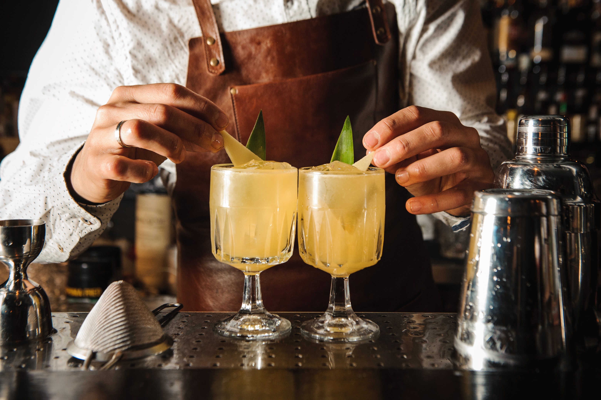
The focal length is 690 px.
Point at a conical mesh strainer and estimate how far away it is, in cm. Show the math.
Location: (120, 326)
Endpoints: (67, 348), (180, 307)
Size in the image = sqrt((180 - 67)**2 + (348 - 307)**2) = 120 px
Real size ~ 8.8 cm
Distance = focal length * real size / size in the image = 690 * 8.8 / 120 = 50.6 cm
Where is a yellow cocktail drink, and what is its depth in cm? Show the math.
Location: (341, 240)
Endpoints: (339, 340), (341, 163)
Size in the image = sqrt((341 - 339)**2 + (340 - 163)**2) = 177 px
Real size ~ 14.5 cm
Distance = focal length * real size / size in the image = 690 * 14.5 / 177 = 56.5 cm
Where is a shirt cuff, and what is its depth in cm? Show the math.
Location: (71, 216)
Endpoints: (71, 257), (74, 148)
Size in the image = sqrt((74 - 71)**2 + (257 - 148)**2) = 109 px
Real size ~ 11.5 cm
Distance = focal length * real size / size in the image = 690 * 11.5 / 109 = 72.8 cm
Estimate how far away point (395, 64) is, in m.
0.82
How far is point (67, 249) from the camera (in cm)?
74.6
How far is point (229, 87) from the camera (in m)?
0.78
